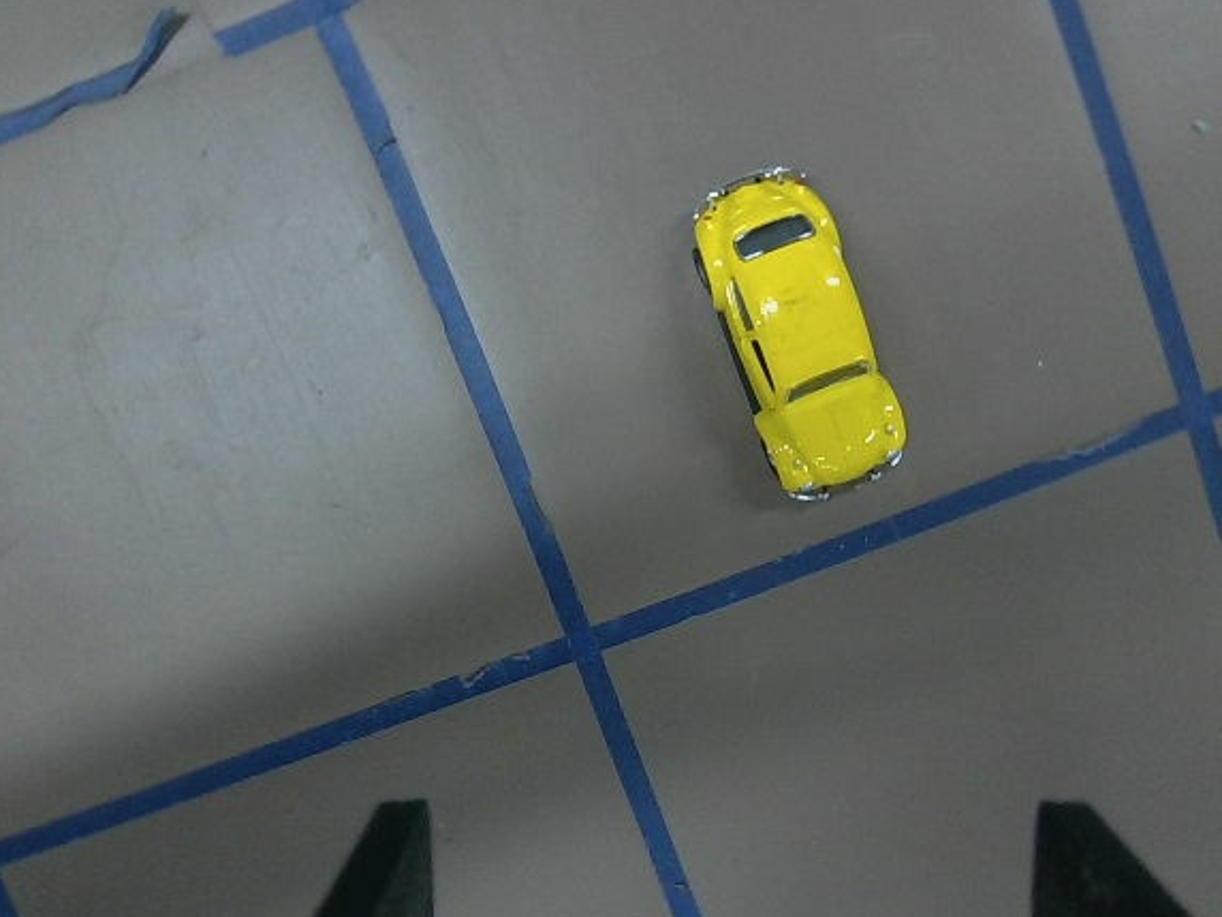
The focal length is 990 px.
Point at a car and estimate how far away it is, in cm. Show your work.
Pixel: (765, 238)
Opposite edges: (740, 177), (854, 484)
Apparent span = sqrt((854 - 740)^2 + (484 - 177)^2) = 327 px
Real span ≈ 11.2 cm
Distance = focal length * real span / apparent span = 990 * 11.2 / 327 = 33.9 cm
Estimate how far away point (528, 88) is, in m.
0.34
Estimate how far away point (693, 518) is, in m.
0.36
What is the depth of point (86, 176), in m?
0.34
